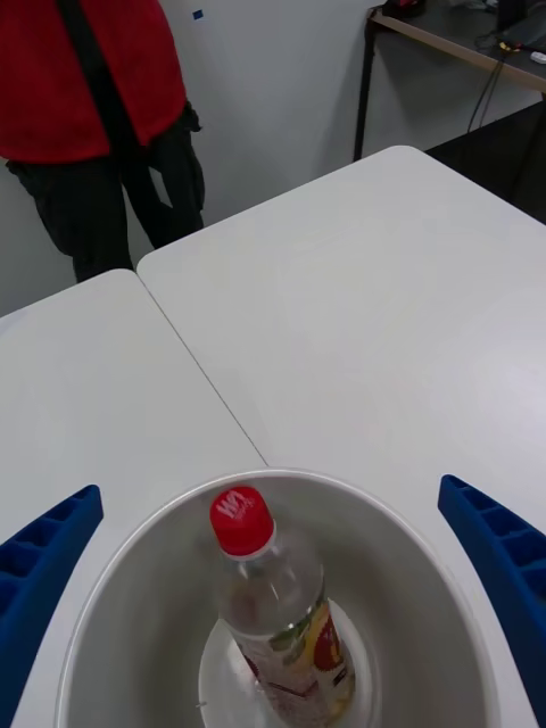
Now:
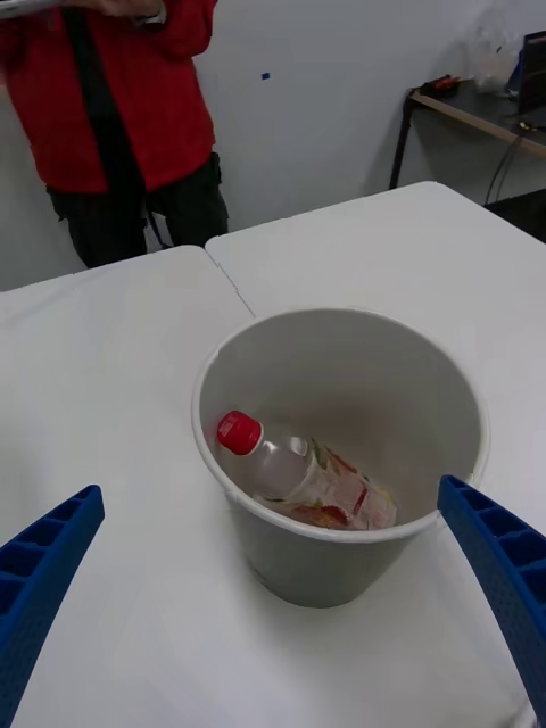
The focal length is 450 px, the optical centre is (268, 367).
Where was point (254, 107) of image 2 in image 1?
[190, 56]
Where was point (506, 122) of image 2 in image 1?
[485, 44]
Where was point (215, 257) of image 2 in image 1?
[151, 288]
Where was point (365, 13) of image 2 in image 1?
out of view
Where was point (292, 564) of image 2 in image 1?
out of view
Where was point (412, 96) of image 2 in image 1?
[374, 18]
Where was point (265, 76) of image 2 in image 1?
[198, 16]
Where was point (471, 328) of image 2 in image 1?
[461, 354]
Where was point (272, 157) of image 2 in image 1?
[220, 113]
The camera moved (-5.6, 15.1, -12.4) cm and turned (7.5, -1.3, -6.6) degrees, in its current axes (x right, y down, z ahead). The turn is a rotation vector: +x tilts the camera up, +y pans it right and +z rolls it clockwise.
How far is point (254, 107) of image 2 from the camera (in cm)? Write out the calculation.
Same point in image 1: (190, 56)
Lens distortion: too large to triangulate
Estimated depth ≈ 162.4 cm
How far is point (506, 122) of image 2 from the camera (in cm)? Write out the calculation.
Same point in image 1: (485, 44)
Lens distortion: too large to triangulate
Estimated depth ≈ 157.9 cm
